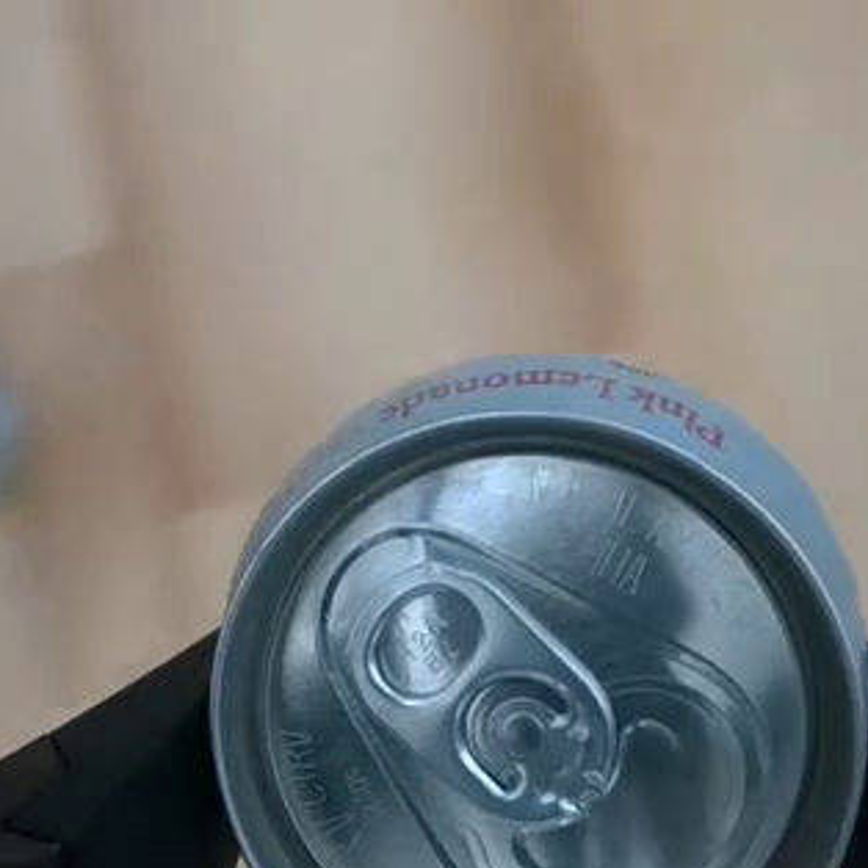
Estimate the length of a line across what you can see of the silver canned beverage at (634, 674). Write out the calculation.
Real size ≈ 5.7 cm
Opposite edges: (217, 674), (866, 674)
Size in the image = 866 − 217 = 649 px
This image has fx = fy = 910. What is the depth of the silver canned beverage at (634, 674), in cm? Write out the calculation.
Depth = focal length × real size / size in the image = 910 × 5.7 / 649 = 8.0 cm
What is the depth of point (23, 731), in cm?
25.7
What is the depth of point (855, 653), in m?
0.078
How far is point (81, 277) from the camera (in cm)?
25.7
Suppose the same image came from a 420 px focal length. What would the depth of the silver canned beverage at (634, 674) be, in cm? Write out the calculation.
Depth = focal length × real size / size in the image = 420 × 5.7 / 649 = 3.7 cm
